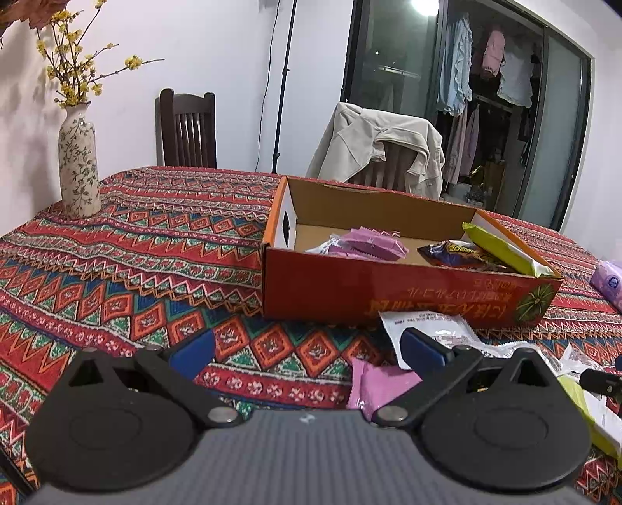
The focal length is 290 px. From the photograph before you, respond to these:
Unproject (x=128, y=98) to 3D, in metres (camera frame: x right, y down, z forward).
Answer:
(-0.462, -0.414, 0.557)

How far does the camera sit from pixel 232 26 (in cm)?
100.2

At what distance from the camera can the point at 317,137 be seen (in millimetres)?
1798

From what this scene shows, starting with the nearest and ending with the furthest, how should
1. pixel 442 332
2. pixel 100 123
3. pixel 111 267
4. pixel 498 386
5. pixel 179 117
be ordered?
pixel 498 386 → pixel 442 332 → pixel 111 267 → pixel 100 123 → pixel 179 117

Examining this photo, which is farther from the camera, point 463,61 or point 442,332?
point 463,61

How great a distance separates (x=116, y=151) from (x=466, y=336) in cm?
78.4

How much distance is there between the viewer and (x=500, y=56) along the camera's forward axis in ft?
5.691

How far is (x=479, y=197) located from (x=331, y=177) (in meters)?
3.203

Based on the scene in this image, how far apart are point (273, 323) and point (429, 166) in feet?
3.786

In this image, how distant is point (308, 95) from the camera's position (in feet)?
5.407

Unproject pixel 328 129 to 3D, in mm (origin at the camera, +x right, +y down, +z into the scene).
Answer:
(87, -554, 1160)

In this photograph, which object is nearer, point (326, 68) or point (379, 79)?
point (326, 68)

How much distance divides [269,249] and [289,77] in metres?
1.758

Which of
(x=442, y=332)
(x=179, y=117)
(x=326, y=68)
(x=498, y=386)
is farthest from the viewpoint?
(x=326, y=68)

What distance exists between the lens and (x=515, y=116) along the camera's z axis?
107.99 inches

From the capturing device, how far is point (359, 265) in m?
0.213

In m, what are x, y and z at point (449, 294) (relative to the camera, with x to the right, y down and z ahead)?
(0.122, 0.030, 0.229)

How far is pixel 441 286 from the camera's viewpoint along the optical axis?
22.5 centimetres

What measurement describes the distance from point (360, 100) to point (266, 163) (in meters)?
0.805

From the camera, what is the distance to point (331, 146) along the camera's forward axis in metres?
1.146

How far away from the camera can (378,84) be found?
175.5 centimetres

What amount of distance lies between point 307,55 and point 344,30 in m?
0.329

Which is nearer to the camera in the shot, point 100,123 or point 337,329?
point 337,329
